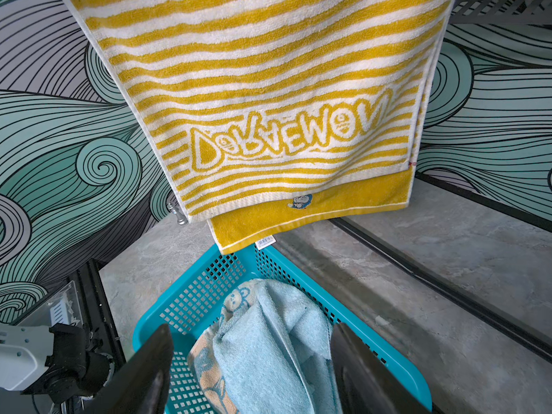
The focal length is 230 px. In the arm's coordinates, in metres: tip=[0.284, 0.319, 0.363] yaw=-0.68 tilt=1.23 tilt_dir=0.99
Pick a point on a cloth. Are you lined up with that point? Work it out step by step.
Cloth: at (272, 94)
Where the gripper would land, going straight down: (301, 404)
Gap right in the picture ≈ 0.022 m, ignoring height (the point only appears left of the landing spot because of the viewpoint)
Gap up in the picture ≈ 0.229 m
Picture right, in the arm's axes = (cos(yaw), sin(yaw)) = (cos(-0.68), sin(-0.68)) = (0.778, -0.629)
Picture up, in the arm's axes = (-sin(yaw), cos(yaw)) = (0.629, 0.778)
Move = gap right × picture right + gap up × picture up = 0.022 × (0.778, -0.629) + 0.229 × (0.629, 0.778) = (0.161, 0.164) m
New position = tip + move = (0.284, 0.319) + (0.161, 0.164) = (0.445, 0.483) m
Distance to move = √(0.161² + 0.164²) = 0.230 m
Lined up (within 0.02 m)? 0.230 ≥ 0.02, so no
